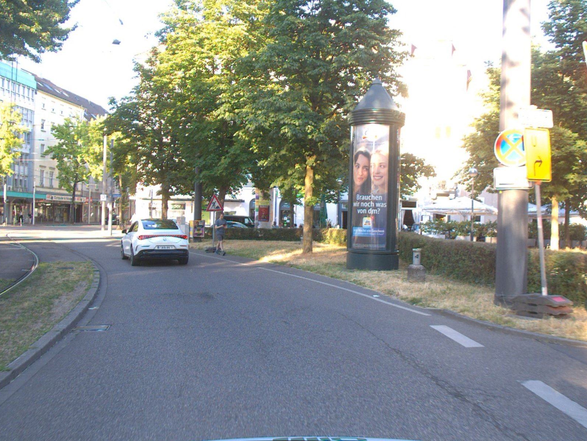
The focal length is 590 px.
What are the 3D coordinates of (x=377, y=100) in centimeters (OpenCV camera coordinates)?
(242, -330, 1706)

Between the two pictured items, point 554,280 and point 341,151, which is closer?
point 554,280

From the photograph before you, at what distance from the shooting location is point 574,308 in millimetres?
9589

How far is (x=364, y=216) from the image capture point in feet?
56.0

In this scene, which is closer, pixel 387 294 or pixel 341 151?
pixel 387 294

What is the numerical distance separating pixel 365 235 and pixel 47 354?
11353 millimetres

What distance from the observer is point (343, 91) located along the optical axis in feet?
68.8

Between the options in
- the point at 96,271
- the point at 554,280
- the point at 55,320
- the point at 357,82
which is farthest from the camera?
the point at 357,82

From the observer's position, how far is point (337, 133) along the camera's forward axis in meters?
19.8

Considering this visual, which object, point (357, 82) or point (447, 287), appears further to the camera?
point (357, 82)

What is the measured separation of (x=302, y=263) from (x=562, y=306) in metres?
10.5

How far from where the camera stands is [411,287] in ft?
40.2

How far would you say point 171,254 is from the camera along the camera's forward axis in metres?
18.3

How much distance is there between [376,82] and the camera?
1749 centimetres

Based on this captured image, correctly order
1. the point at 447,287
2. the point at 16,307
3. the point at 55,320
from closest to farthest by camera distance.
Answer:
the point at 55,320 < the point at 16,307 < the point at 447,287

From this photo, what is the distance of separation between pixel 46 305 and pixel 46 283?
144 inches

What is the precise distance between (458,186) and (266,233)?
1088 inches

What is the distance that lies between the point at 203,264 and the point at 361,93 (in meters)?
7.38

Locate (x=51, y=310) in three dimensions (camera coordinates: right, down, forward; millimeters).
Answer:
(-3952, 1397, 9643)

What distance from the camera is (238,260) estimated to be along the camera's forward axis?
2147cm

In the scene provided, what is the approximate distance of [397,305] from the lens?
34.6ft

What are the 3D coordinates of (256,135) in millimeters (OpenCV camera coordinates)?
(-1363, -2964, 21731)

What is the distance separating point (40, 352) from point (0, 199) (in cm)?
6837
